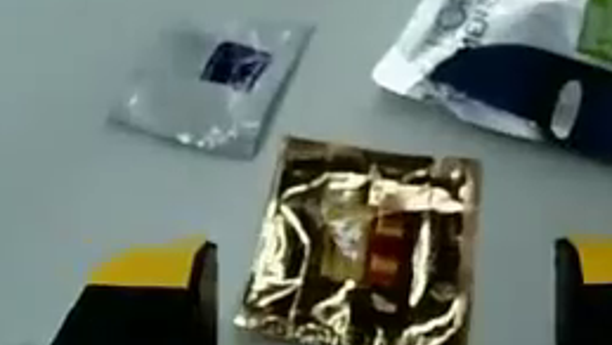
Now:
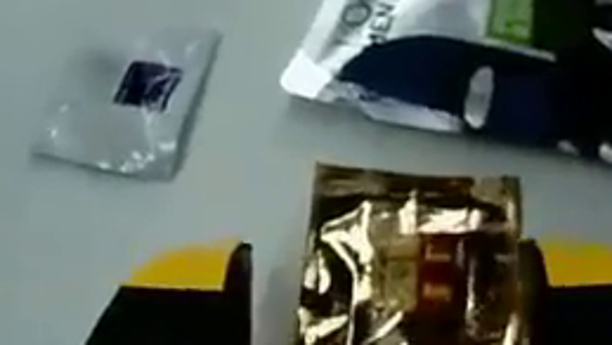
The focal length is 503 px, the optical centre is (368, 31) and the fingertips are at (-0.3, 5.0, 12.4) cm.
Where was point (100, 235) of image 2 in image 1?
[170, 204]
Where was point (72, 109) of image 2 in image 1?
[154, 82]
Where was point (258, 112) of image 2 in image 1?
[347, 101]
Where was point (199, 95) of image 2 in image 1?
[287, 80]
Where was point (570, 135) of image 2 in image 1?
out of view
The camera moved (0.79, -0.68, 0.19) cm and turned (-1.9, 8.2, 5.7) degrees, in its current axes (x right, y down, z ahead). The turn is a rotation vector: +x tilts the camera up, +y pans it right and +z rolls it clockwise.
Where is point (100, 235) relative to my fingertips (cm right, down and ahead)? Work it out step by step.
Match in image 1: (170, 204)
Lens distortion: too large to triangulate
Estimated depth ≈ 13.6 cm
Right of the camera ≈ -8.7 cm
Down from the camera ≈ 6.6 cm
Offset = (right, down, depth) − fingertips = (-8.7, 6.6, 13.6) − (-0.3, 5.0, 12.4) = (-8.4, 1.6, 1.2) cm
Would the fingertips close on that exact spot? no
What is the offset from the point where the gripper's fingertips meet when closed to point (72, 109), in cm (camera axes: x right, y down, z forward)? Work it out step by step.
Match in image 1: (154, 82)
Lens distortion: too large to triangulate
Estimated depth ≈ 16.7 cm
Right of the camera ≈ -11.4 cm
Down from the camera ≈ 3.0 cm
Offset = (right, down, depth) − fingertips = (-11.4, 3.0, 16.7) − (-0.3, 5.0, 12.4) = (-11.1, -2.0, 4.3) cm
Would the fingertips close on that exact spot? no
